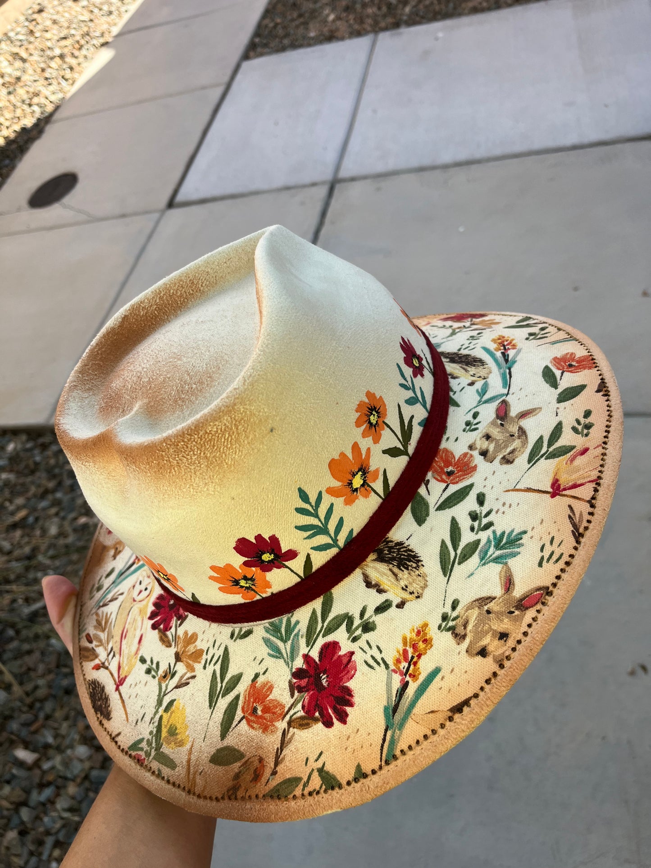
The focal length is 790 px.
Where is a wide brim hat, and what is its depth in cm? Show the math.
Pixel: (321, 526)
Edges: (134, 773), (482, 313)
Size in the image = sqrt((482 - 134)^2 + (773 - 313)^2) = 577 px
True size ≈ 31.2 cm
Distance = focal length * true size / size in the image = 790 * 31.2 / 577 = 42.7 cm
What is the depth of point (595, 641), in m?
0.63
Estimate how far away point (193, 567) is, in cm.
41.9
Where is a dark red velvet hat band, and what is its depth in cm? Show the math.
Pixel: (359, 540)
Edges: (248, 623), (448, 381)
Size in the image = sqrt((448 - 248)^2 + (623 - 381)^2) = 314 px
True size ≈ 17.2 cm
Distance = focal length * true size / size in the image = 790 * 17.2 / 314 = 43.3 cm
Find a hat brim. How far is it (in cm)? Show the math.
Pixel: (365, 686)
Edges: (152, 790), (621, 408)
Size in the image = sqrt((621 - 152)^2 + (790 - 408)^2) = 605 px
True size ≈ 33.0 cm
Distance = focal length * true size / size in the image = 790 * 33.0 / 605 = 43.1 cm
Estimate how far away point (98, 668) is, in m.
0.51
